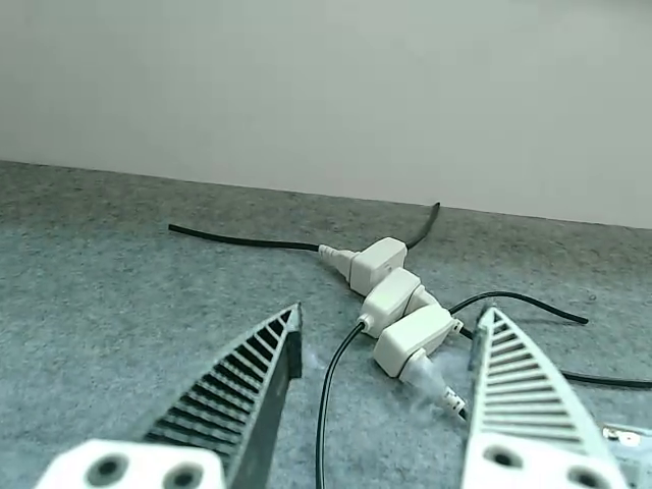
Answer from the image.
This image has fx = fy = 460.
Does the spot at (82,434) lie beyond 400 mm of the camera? Nope
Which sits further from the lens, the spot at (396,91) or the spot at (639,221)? The spot at (639,221)
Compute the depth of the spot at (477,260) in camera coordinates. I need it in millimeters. 403 mm
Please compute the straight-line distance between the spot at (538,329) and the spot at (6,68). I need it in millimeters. 502 mm
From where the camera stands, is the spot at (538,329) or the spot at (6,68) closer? The spot at (538,329)
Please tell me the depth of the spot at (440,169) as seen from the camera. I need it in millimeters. 462 mm
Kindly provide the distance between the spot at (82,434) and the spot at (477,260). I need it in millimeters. 318 mm
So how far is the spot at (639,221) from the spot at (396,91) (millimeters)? 300 mm
